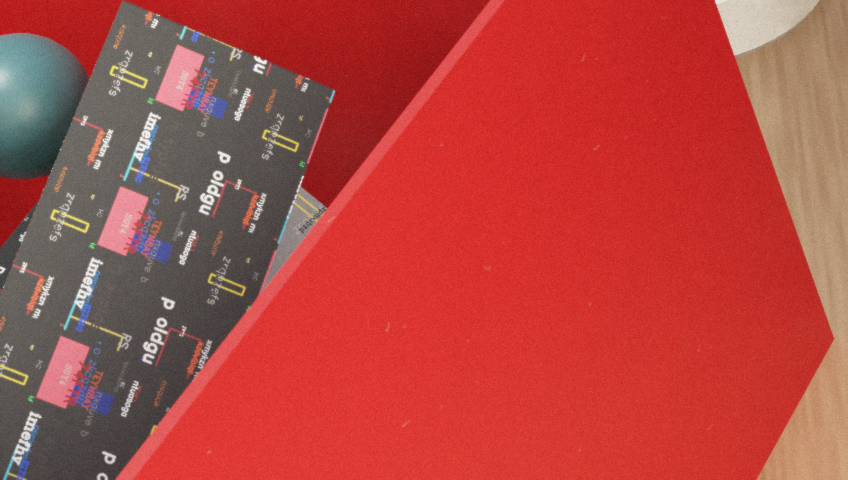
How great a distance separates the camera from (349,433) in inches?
23.64

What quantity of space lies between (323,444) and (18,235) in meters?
0.249

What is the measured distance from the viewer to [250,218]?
2.303ft

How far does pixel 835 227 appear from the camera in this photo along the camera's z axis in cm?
87.3

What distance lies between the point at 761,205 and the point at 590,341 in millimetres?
112

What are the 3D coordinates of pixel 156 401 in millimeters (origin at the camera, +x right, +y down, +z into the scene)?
(-79, 48, 676)

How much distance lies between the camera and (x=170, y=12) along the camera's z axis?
2.884ft

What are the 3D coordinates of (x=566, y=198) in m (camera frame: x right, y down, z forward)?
(0.042, -0.012, 0.677)

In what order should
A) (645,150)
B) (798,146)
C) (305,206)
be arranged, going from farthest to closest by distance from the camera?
(798,146) → (305,206) → (645,150)

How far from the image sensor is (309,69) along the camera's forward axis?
2.823 feet

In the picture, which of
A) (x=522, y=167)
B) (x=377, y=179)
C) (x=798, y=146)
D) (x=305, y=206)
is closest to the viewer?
(x=377, y=179)

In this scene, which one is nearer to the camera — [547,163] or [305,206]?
[547,163]

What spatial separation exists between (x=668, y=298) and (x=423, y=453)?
133mm

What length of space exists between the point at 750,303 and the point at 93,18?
296mm

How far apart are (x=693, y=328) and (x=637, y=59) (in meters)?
0.094

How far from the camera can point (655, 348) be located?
2.373 feet

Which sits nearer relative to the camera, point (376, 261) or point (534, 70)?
point (376, 261)

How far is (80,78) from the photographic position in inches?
32.18

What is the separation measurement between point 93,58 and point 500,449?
1.104 ft

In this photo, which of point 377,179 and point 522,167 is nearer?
point 377,179

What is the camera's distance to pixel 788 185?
90.4 centimetres

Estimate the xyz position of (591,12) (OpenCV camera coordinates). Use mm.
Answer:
(50, -68, 683)

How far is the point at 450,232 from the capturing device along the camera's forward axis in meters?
0.632
